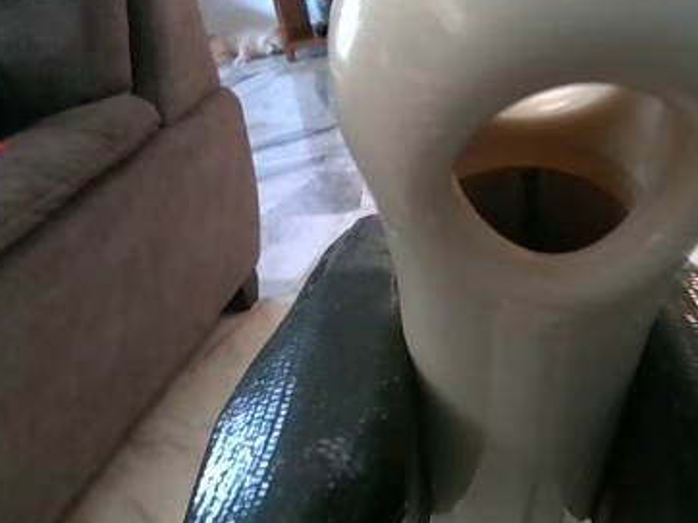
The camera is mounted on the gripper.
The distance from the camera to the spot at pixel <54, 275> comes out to 104 centimeters.
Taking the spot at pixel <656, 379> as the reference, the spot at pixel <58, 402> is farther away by 100 centimeters.
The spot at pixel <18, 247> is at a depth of 100 centimeters.
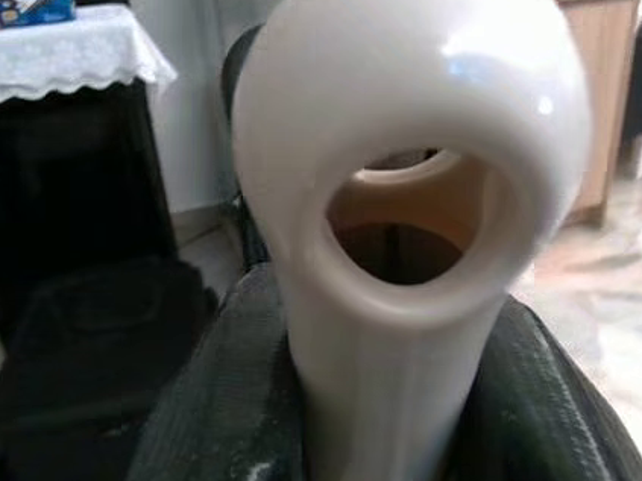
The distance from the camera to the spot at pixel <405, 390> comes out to 6 centimeters.
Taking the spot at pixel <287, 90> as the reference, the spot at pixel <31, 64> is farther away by 100 centimeters.
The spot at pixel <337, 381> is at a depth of 6 centimeters.
